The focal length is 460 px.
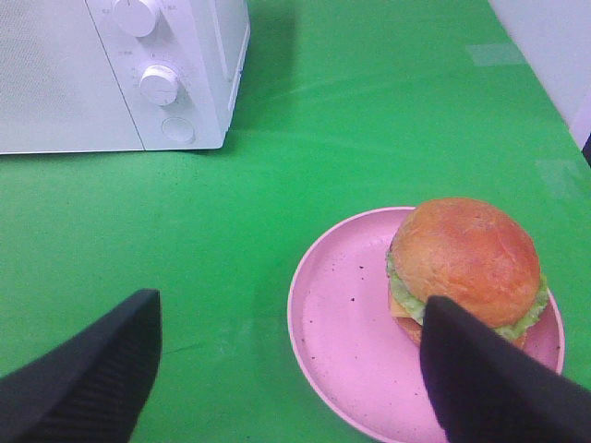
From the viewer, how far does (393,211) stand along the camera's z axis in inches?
17.01

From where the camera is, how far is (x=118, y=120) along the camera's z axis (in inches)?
19.67

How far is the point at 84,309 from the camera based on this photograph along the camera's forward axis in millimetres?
421

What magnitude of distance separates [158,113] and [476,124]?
0.370 metres

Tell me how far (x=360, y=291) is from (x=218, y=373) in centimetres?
13.7

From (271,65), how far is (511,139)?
0.336m

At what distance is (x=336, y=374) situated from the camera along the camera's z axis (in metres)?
0.360

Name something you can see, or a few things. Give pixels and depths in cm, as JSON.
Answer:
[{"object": "burger", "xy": [466, 263], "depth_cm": 30.3}, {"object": "pale wall", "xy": [554, 47], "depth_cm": 58.3}, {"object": "pink plate", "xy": [351, 342], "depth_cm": 37.6}]

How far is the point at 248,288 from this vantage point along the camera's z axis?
0.423 metres

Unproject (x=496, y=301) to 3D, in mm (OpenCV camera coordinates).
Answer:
(128, 61, 297)

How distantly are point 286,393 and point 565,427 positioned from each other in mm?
318

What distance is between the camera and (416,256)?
32.0cm

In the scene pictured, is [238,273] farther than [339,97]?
No

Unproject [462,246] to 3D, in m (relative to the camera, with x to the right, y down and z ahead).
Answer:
(0.110, 0.028, 0.308)

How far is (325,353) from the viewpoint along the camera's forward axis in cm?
37.0

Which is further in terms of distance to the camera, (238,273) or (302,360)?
(238,273)

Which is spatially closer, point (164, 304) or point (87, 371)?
point (87, 371)

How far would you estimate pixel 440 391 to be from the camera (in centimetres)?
11.0
